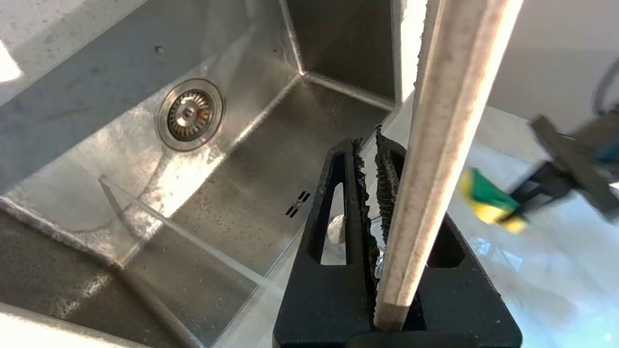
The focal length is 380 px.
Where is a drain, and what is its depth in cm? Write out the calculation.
Pixel: (190, 114)
Opposite edges: (163, 141), (217, 88)
Apparent span = sqrt((217 - 163)^2 + (141 - 88)^2) = 76 px
Real span: about 11.4 cm
Depth = focal length * real span / apparent span = 380 * 11.4 / 76 = 57.0 cm
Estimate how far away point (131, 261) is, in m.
0.573
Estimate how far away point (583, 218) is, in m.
0.619
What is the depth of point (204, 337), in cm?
50.5
